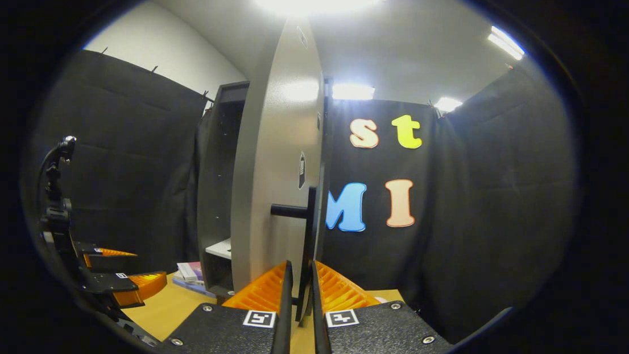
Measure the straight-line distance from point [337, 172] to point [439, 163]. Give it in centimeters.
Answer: roughly 60.5 centimetres
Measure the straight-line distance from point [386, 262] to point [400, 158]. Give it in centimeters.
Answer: roughly 64.0 centimetres
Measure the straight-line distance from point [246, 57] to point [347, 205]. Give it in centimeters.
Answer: roughly 219.0 centimetres
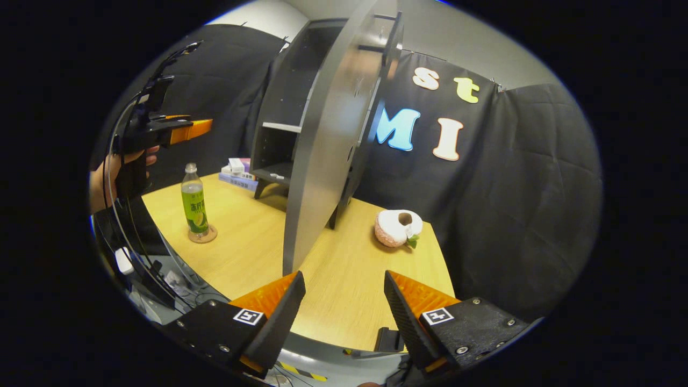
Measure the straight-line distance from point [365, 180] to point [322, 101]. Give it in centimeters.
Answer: roughly 84.4 centimetres
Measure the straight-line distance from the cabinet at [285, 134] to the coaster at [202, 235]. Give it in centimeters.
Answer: roughly 50.7 centimetres
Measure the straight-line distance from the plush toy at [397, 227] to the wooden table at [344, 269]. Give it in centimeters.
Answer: roughly 21.8 centimetres
